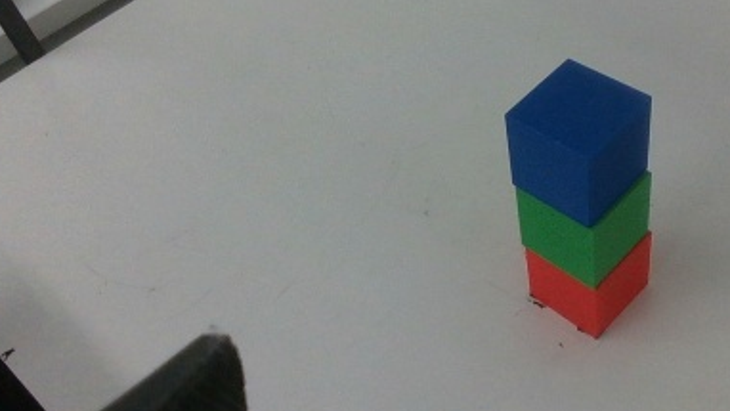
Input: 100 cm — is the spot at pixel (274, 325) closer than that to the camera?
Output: yes
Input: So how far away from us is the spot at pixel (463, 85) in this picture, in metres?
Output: 0.640 m
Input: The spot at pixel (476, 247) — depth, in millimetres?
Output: 538 mm
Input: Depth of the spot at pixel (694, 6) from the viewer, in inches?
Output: 25.8 in
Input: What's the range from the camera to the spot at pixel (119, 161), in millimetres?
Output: 654 mm
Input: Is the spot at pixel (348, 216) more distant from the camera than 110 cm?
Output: no
